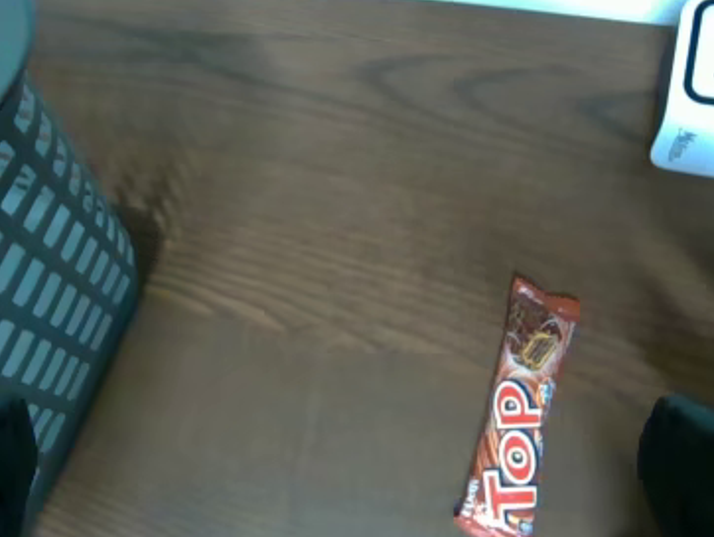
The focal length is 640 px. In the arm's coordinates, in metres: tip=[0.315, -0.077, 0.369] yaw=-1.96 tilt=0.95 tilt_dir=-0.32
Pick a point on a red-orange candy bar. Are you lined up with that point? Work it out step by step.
Red-orange candy bar: at (499, 496)
Spot straight below the gripper: (383, 520)
Gap right in the image ≈ 0.077 m
Gap up in the image ≈ 0.013 m
Image right, in the arm's axes = (cos(yaw), sin(yaw)) = (cos(-1.96), sin(-1.96)) = (-0.379, -0.925)
Image up, in the arm's axes = (-sin(yaw), cos(yaw)) = (0.925, -0.379)
Move = gap right × image right + gap up × image up = 0.077 × (-0.379, -0.925) + 0.013 × (0.925, -0.379) = (-0.017, -0.076) m
New position = tip + move = (0.315, -0.077) + (-0.017, -0.076) = (0.298, -0.153) m
Length of the move = √((-0.017)² + (-0.076)²) = 0.078 m
Lined up (within 0.02 m)? 0.078 ≥ 0.02, so no
